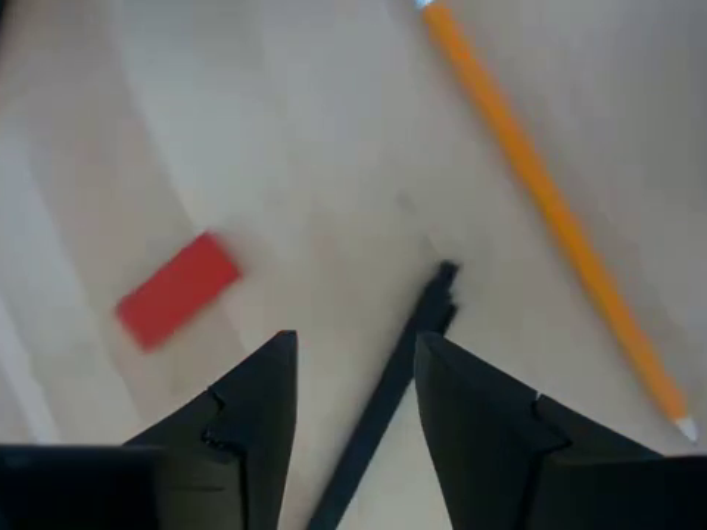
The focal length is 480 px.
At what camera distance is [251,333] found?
169mm

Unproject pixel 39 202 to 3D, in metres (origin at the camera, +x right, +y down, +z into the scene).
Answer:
(-0.117, -0.023, 0.168)

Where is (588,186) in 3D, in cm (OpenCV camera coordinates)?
(7.6, -2.6, 16.3)

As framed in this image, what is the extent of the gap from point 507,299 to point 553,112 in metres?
0.063

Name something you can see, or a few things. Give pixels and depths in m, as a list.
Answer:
- black pen [388, 386]: 0.166 m
- pencil [551, 211]: 0.161 m

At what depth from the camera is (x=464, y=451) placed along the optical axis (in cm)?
8.1

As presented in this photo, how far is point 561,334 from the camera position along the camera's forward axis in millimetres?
166

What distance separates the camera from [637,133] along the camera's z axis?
0.161m

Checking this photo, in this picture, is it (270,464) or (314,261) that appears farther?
(314,261)

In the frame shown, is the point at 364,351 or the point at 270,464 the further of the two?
the point at 364,351

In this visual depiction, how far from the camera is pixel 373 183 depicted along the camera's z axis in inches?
6.47

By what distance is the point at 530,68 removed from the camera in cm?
16.1

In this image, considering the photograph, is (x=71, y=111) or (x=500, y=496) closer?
(x=500, y=496)

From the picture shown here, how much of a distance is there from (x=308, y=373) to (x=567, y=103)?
0.411 ft

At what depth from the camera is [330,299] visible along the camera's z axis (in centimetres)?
16.8

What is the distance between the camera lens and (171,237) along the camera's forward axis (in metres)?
0.168

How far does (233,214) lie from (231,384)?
103 millimetres

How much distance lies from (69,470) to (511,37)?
171 millimetres
